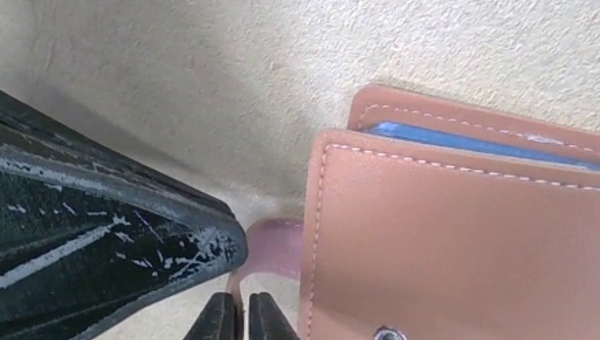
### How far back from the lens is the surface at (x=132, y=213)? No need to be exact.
~0.12 m

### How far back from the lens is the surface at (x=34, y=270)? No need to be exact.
~0.12 m

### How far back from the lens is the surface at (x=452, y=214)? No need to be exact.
~0.14 m

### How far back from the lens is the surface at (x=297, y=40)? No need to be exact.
~0.16 m

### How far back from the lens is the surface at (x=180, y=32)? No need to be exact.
~0.16 m

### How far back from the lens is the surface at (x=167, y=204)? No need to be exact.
~0.13 m

